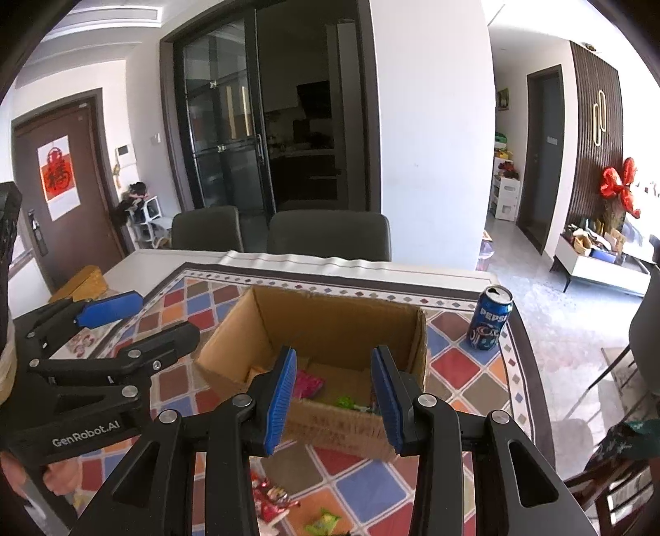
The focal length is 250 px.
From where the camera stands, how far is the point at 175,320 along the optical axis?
0.514 metres

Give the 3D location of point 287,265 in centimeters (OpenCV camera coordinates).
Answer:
(-12.4, -4.9, 68.1)

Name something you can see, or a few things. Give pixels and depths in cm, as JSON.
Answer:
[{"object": "blue Pepsi can", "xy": [490, 318], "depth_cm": 34.7}]

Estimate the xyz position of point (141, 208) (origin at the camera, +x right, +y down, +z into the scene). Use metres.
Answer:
(-1.575, -0.615, 1.584)

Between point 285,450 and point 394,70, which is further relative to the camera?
point 394,70

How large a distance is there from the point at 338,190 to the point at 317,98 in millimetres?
2226

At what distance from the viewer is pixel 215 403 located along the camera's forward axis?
0.343 meters

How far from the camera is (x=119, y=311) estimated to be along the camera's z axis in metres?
0.138

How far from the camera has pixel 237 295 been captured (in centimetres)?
58.4

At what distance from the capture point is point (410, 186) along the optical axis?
1.209 meters

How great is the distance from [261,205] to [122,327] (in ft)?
4.439

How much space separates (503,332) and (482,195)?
1004 millimetres

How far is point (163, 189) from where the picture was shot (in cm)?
164.7

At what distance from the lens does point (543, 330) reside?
1.253m

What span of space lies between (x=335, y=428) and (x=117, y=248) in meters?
2.554

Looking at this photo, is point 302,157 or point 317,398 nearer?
point 317,398

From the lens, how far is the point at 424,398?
0.074 metres

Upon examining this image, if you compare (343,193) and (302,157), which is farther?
(302,157)
